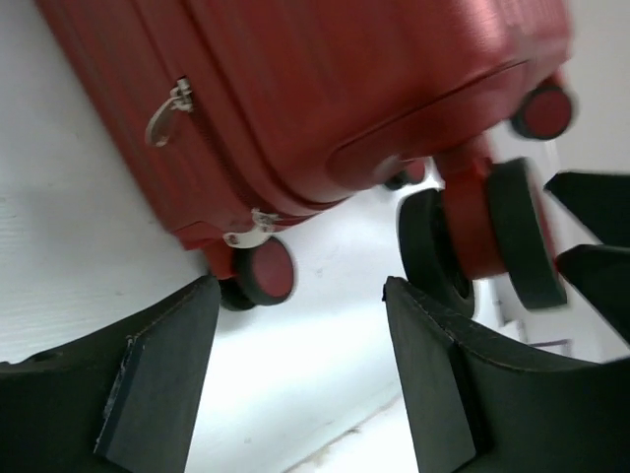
Which is closest to the camera between pixel x=504, y=44 and pixel x=265, y=135?
pixel x=504, y=44
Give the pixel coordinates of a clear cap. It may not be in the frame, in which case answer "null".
null
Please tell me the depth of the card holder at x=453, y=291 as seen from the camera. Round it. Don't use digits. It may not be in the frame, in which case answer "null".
null
